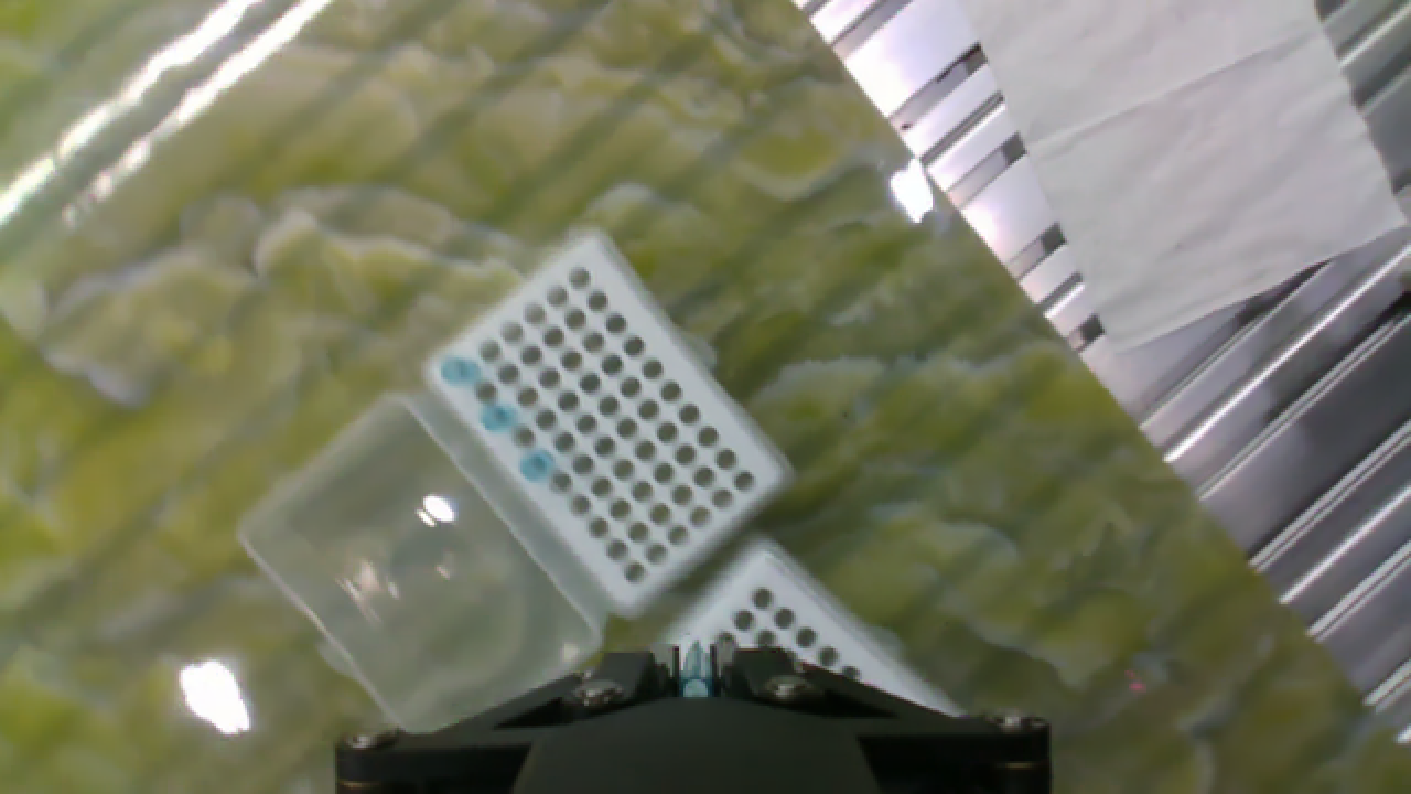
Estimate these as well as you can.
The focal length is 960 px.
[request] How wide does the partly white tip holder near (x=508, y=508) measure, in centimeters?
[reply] 11.8
